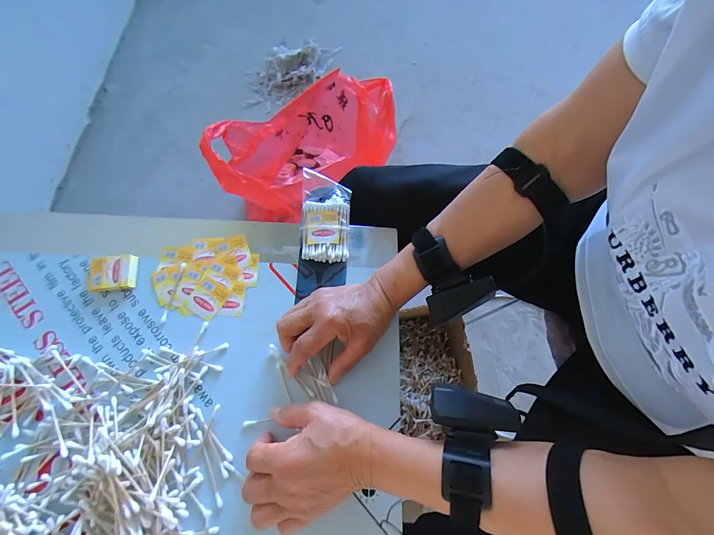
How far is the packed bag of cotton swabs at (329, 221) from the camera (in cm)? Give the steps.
Edge pixels: (325, 176), (322, 262)
True size ≈ 11.2 cm
Size in the image = sqrt((325 - 322)^2 + (262 - 176)^2) = 86 px
Focal length ≈ 320 px
Distance = focal length * true size / size in the image = 320 * 11.2 / 86 = 41.7 cm
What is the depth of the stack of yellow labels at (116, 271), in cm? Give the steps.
Edge pixels: (87, 274), (137, 274)
True size ≈ 5.9 cm
Size in the image = 137 - 87 = 50 px
Distance = focal length * true size / size in the image = 320 * 5.9 / 50 = 37.8 cm
